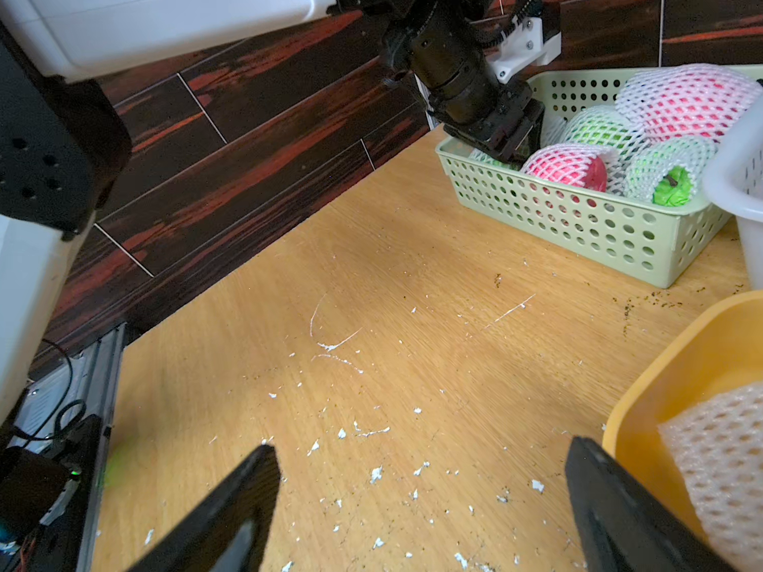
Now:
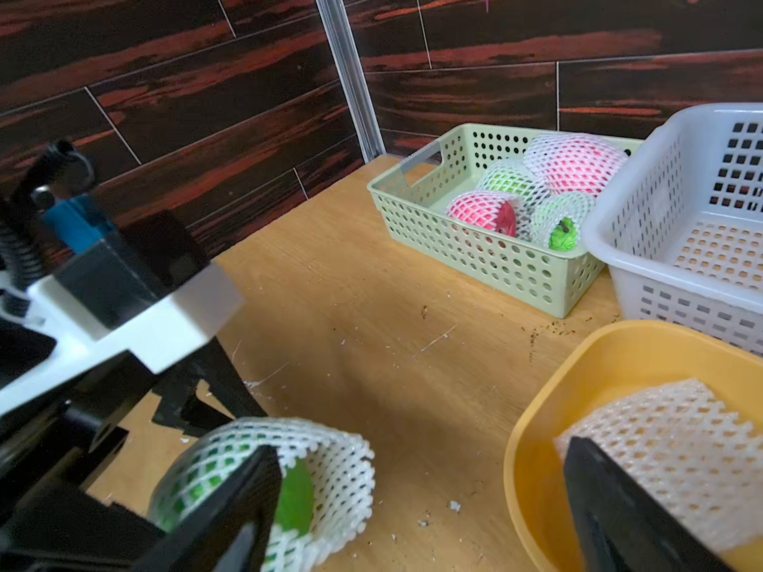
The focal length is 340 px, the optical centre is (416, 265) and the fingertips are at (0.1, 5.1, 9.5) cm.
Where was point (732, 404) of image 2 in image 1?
out of view
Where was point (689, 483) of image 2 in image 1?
out of view
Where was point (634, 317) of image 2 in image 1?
out of view
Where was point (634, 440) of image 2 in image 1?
out of view
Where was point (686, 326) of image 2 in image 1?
out of view
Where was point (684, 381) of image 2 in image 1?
out of view
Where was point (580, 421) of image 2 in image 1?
[696, 407]
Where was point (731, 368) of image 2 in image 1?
out of view
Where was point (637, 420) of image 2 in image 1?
out of view
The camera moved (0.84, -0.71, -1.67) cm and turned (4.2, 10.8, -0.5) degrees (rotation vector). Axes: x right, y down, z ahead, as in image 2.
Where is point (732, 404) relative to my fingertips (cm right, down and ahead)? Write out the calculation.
Match in image 1: out of view, so can't triangulate
Estimated depth ≈ 21.1 cm
Right of the camera ≈ 19.6 cm
Down from the camera ≈ 8.1 cm
From the fingertips = (right, down, depth) - fingertips = (19.6, 8.1, 21.1) - (0.1, 5.1, 9.5) = (19.5, 3.0, 11.6) cm
Would closing now pinch that exact spot? no
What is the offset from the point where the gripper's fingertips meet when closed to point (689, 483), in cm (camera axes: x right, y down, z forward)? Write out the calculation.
Match in image 1: out of view, so can't triangulate
Estimated depth ≈ 18.0 cm
Right of the camera ≈ 14.5 cm
Down from the camera ≈ 10.8 cm
From the fingertips = (right, down, depth) - fingertips = (14.5, 10.8, 18.0) - (0.1, 5.1, 9.5) = (14.4, 5.7, 8.5) cm
Would closing now pinch that exact spot? no
